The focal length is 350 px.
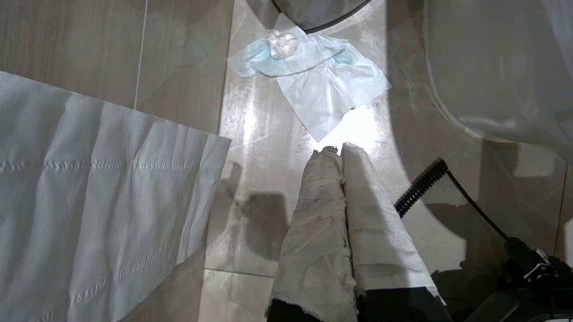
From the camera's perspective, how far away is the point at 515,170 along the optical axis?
616 mm

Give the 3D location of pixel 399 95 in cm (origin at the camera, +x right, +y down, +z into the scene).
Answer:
(20.9, -12.2, 62.8)

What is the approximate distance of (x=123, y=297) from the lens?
0.190 metres

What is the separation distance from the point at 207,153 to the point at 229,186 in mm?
351

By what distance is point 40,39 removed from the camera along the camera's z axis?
0.811 ft

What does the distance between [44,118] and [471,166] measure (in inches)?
25.91

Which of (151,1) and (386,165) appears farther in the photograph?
(386,165)

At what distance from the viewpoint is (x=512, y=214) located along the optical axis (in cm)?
61.4

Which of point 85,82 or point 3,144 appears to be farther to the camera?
point 85,82

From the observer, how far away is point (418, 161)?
62.4 centimetres

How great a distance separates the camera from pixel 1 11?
0.716 ft

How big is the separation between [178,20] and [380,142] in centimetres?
38.7

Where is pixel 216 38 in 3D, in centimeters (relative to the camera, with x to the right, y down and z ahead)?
(-11.5, -20.0, 57.7)

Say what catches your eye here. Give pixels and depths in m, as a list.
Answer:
- paper sheet [71, 213]: 0.139 m
- crumpled tissue [312, 84]: 0.626 m

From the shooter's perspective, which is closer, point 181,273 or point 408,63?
point 181,273

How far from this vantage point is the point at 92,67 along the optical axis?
303 millimetres

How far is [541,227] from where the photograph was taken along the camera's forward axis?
0.610 m

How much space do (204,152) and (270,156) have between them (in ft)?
1.146
